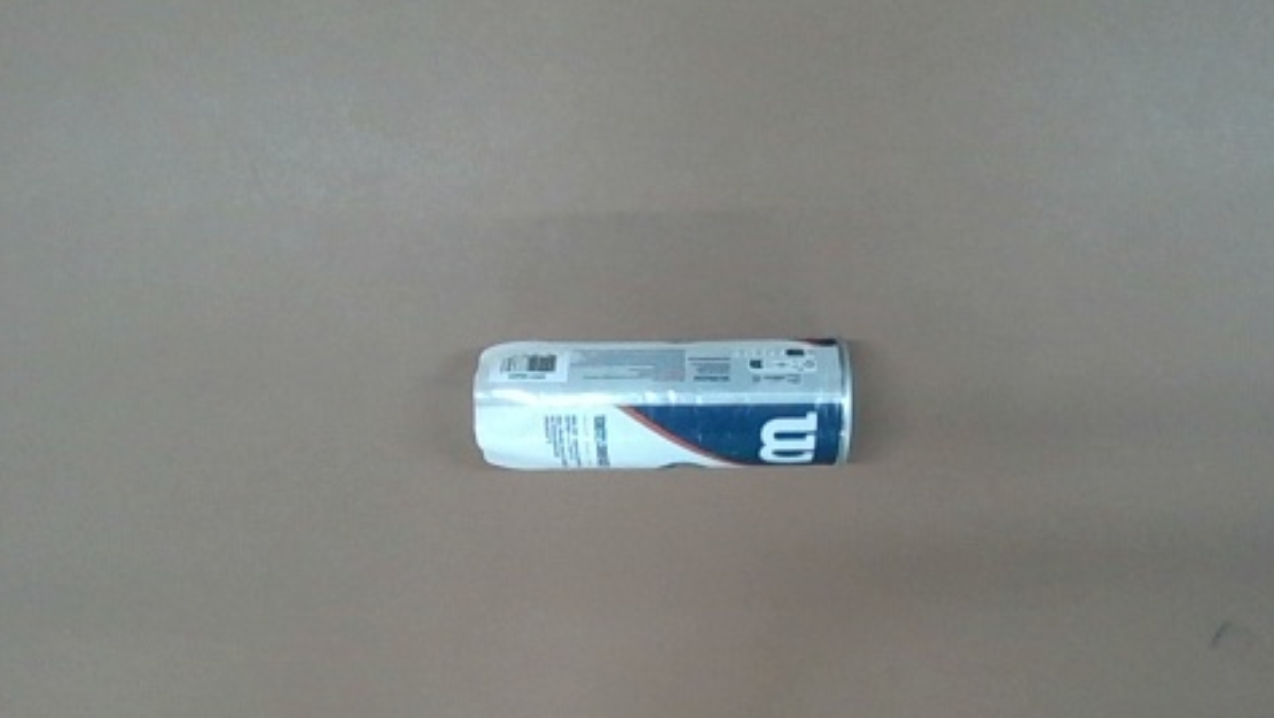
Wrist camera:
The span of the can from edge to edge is 70 mm.
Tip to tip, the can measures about 209 mm.
